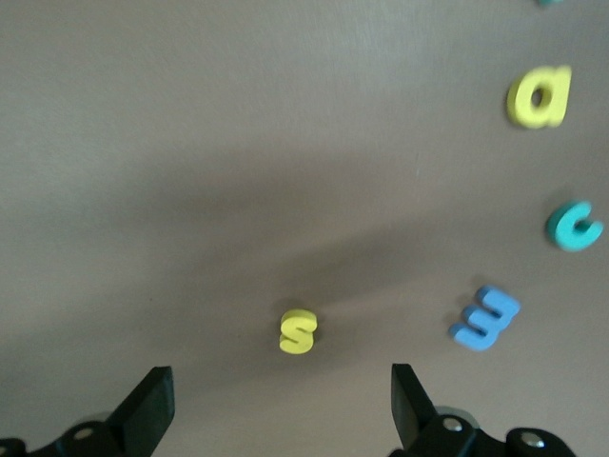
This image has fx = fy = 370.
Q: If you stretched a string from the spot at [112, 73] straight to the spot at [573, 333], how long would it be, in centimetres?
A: 29
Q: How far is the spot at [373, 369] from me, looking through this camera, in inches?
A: 9
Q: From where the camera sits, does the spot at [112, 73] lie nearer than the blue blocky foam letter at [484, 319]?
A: Yep.
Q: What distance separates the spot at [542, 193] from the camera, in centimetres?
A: 19
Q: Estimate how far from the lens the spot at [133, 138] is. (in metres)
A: 0.18
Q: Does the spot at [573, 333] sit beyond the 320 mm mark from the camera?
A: Nope.
